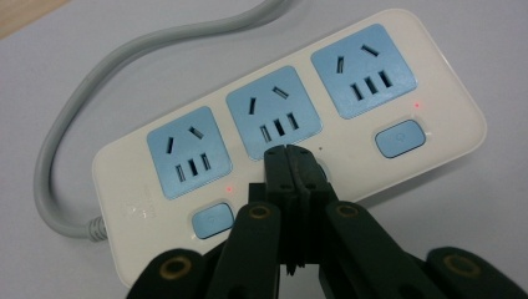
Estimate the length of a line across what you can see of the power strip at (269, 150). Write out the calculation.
Real span ≈ 16.2 cm
Opposite edges: (106, 224), (451, 70)
Span in pixels = √((451 − 106)² + (224 − 70)²) = 378 px
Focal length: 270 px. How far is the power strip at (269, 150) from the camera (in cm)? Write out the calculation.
Distance = focal length × real span ÷ span in pixels = 270 × 16.2 ÷ 378 = 11.6 cm
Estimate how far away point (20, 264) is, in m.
0.16
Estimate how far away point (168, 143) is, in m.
0.12
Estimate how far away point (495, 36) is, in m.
0.14
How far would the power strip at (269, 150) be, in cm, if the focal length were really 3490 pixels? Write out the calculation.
Distance = focal length × real span ÷ span in pixels = 3490 × 16.2 ÷ 378 = 149.6 cm
